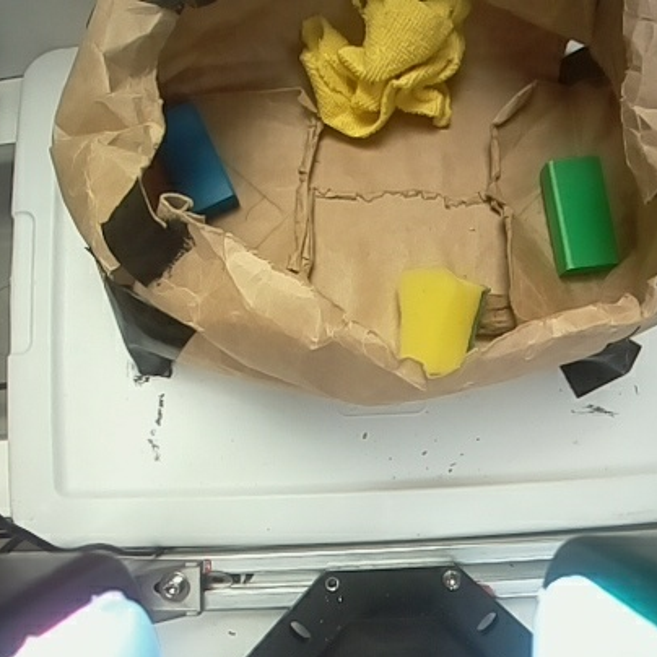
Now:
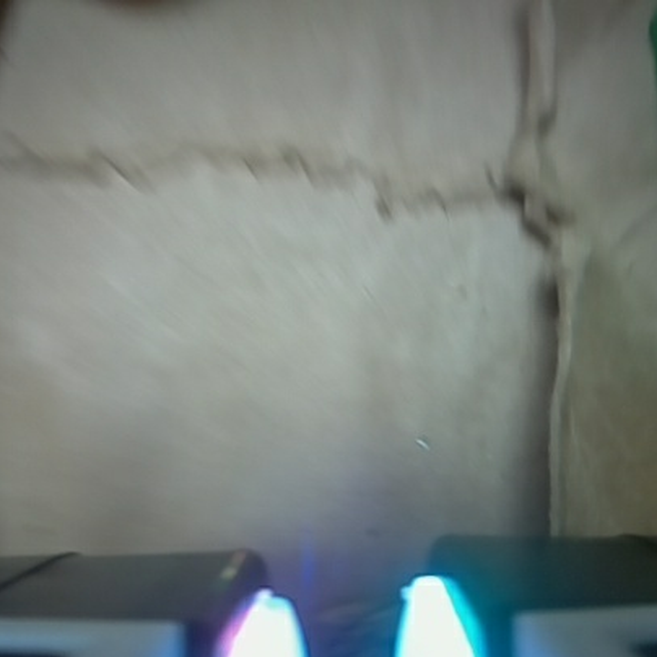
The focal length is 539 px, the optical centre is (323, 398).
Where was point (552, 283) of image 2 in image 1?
[502, 225]
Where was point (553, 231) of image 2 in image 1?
[500, 209]
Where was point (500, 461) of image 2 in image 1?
[490, 282]
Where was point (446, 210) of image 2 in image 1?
[466, 206]
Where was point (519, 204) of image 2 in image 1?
[489, 202]
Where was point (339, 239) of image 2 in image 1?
[434, 216]
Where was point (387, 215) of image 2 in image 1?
[448, 208]
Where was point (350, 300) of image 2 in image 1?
[439, 234]
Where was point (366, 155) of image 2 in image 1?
[440, 189]
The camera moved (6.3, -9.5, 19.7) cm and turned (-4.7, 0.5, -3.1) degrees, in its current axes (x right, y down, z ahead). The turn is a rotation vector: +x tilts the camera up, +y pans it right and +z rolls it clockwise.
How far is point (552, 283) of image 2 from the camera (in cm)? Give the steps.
Same point in image 1: (502, 225)
Lens distortion: small
Without the rotation = (502, 225) rotated by (4.7, -0.5, 3.1) degrees = (513, 186)
Disparity in y = 186 - 283 = -97 px
Pixels from centre = 186 - 398 = -212 px
Depth = (focal length · move down - pixels from centre · move ahead) / disparity = (539 · (-9.5) - (-212) · 19.7) / (-97) = (-5120.5 - (-4176.4)) / (-97) = -944.1 / (-97) = 9.7 cm
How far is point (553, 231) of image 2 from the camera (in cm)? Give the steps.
Same point in image 1: (500, 209)
Lens distortion: small
Without the rotation = (500, 209) rotated by (4.7, -0.5, 3.1) degrees = (512, 169)
Disparity in y = 169 - 231 = -62 px
Pixels from centre = 169 - 398 = -229 px
Depth = (focal length · move down - pixels from centre · move ahead) / disparity = (539 · (-9.5) - (-229) · 19.7) / (-62) = (-5120.5 - (-4511.3)) / (-62) = -609.2 / (-62) = 9.8 cm
